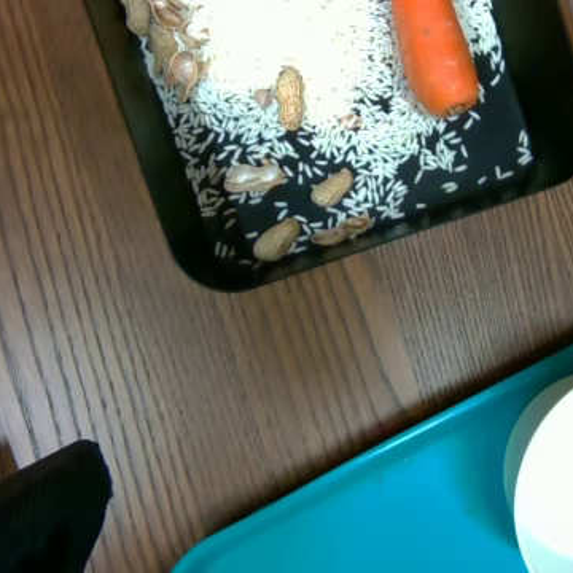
**distance from camera to the black tray at (541, 70) in m? Round it.**
0.24 m

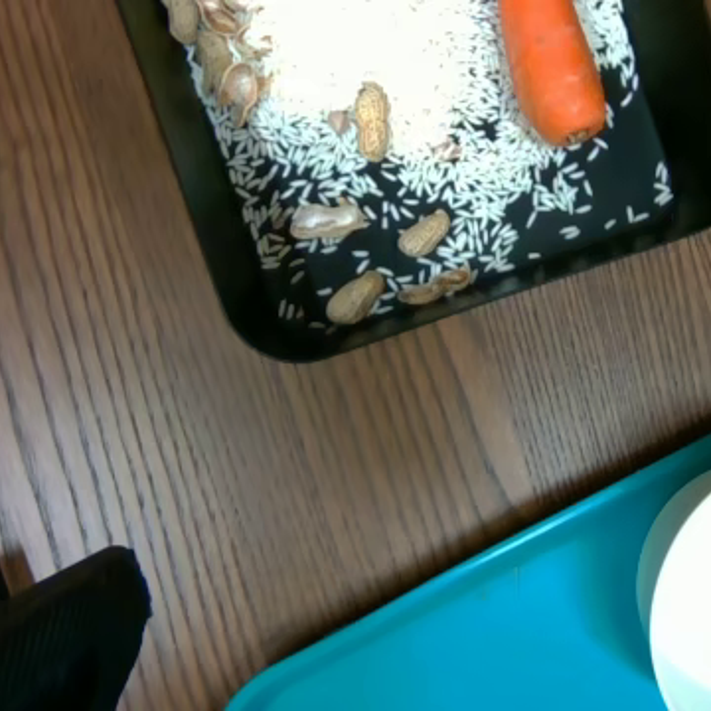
**distance from camera to the black tray at (684, 87) in m? Round it.**
0.24 m

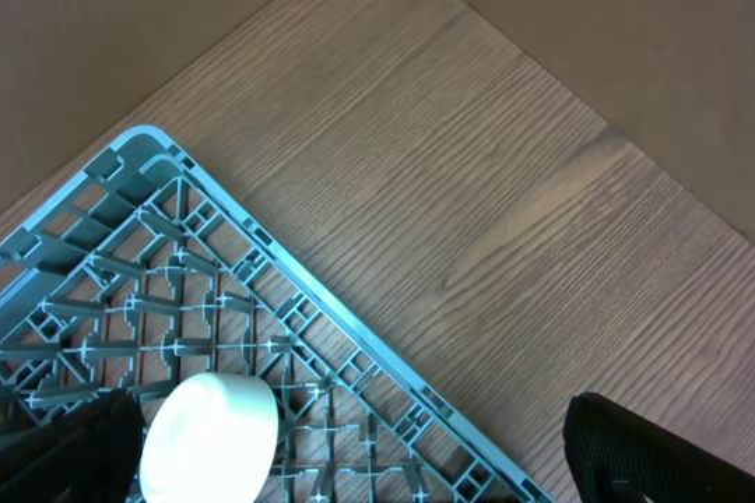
**distance from camera to the grey rack at (140, 291) in m? Round it.**
0.45 m

